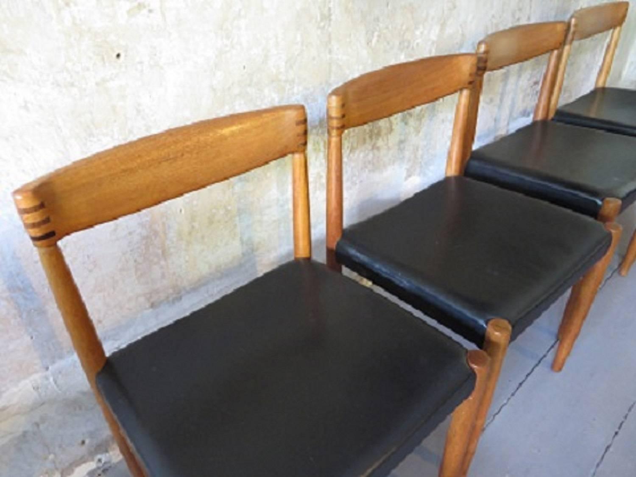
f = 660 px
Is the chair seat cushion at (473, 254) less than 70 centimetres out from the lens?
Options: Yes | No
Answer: No
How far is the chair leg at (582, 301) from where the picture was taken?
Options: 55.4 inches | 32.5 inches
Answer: 55.4 inches
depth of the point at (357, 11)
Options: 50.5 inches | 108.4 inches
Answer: 50.5 inches
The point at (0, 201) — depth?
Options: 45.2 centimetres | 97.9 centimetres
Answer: 97.9 centimetres
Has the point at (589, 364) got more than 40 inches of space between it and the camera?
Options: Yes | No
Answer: Yes
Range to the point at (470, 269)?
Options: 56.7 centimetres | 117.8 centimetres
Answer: 117.8 centimetres
